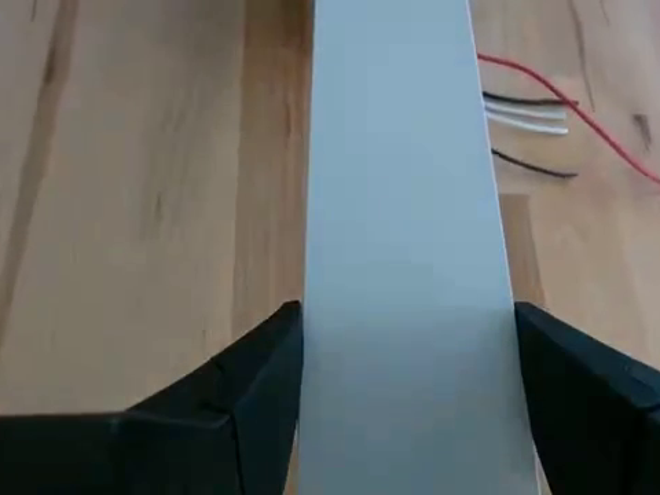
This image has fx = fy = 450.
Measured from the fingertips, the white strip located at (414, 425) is 27 millimeters away.
